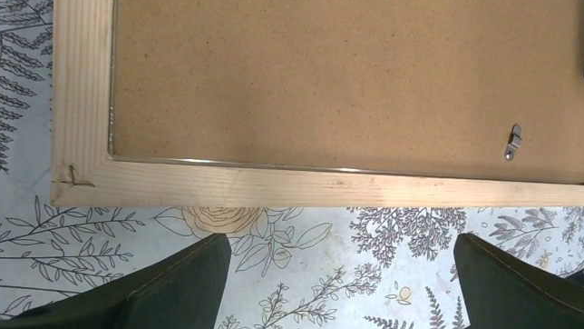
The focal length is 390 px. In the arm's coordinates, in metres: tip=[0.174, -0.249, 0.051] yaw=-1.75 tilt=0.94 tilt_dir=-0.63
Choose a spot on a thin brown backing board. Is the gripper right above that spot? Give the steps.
Thin brown backing board: at (351, 66)
Where the gripper would land: (298, 223)
Gap right in the picture ≈ 0.021 m
Gap up in the picture ≈ 0.073 m
Picture right, in the arm's axes = (cos(yaw), sin(yaw)) = (cos(-1.75), sin(-1.75)) = (-0.178, -0.984)
Picture up, in the arm's axes = (-sin(yaw), cos(yaw)) = (0.984, -0.178)
Move = gap right × picture right + gap up × picture up = 0.021 × (-0.178, -0.984) + 0.073 × (0.984, -0.178) = (0.068, -0.034) m
Goal = tip + move = (0.174, -0.249) + (0.068, -0.034) = (0.242, -0.283) m
Length of the move = √(0.068² + (-0.034)²) = 0.076 m
Lined up (within 0.02 m)? 0.076 ≥ 0.02, so no
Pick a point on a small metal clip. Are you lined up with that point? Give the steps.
Small metal clip: at (514, 143)
Where the gripper would land: (298, 223)
Gap right in the picture ≈ 0.140 m
Gap up in the picture ≈ 0.042 m
Picture right, in the arm's axes = (cos(yaw), sin(yaw)) = (cos(-1.75), sin(-1.75)) = (-0.178, -0.984)
Picture up, in the arm's axes = (-sin(yaw), cos(yaw)) = (0.984, -0.178)
Move = gap right × picture right + gap up × picture up = 0.140 × (-0.178, -0.984) + 0.042 × (0.984, -0.178) = (0.016, -0.145) m
Goal = tip + move = (0.174, -0.249) + (0.016, -0.145) = (0.190, -0.394) m
Length of the move = √(0.016² + (-0.145)²) = 0.146 m
Lined up (within 0.02 m)? 0.146 ≥ 0.02, so no
